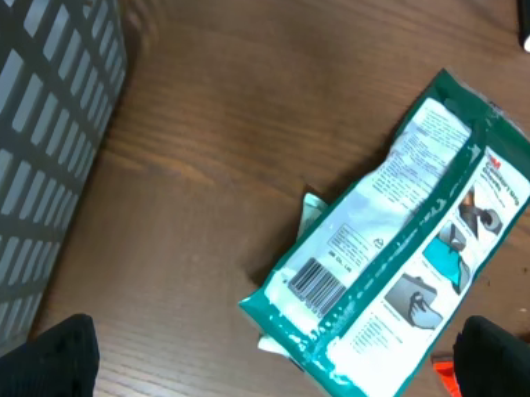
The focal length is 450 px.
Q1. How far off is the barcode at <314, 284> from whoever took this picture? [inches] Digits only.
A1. 13.3

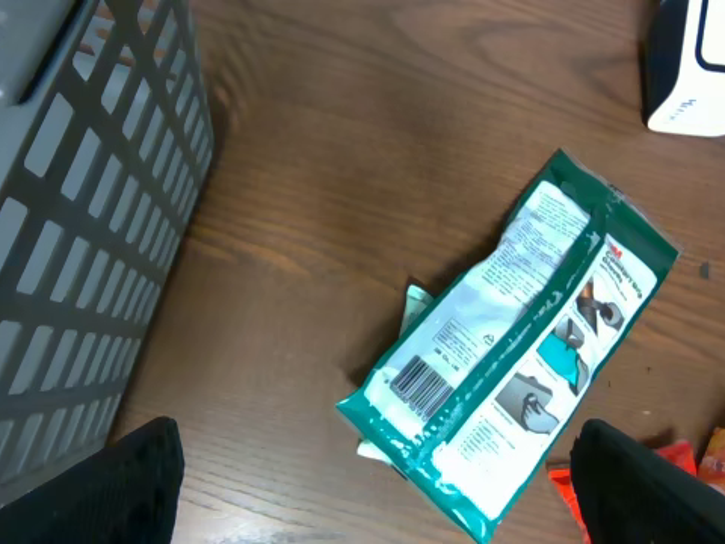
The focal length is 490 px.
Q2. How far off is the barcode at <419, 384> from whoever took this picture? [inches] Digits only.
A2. 13.3

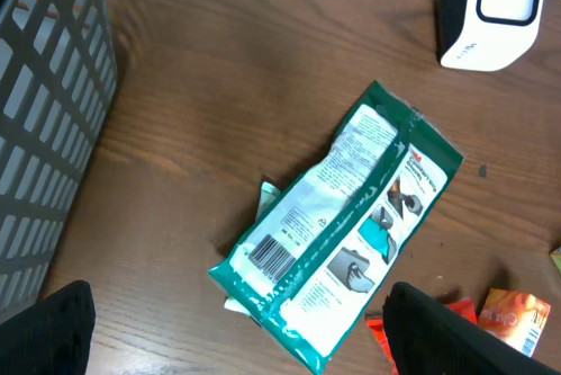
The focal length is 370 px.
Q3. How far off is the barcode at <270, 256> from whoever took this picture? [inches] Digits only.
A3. 13.3

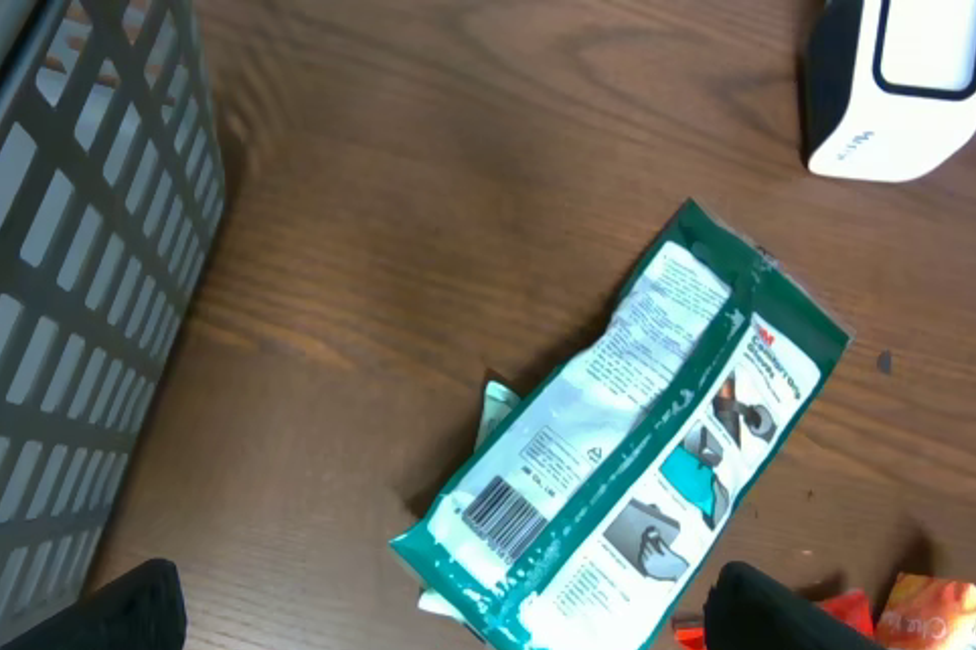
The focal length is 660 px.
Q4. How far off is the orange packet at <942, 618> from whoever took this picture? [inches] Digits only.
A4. 13.8

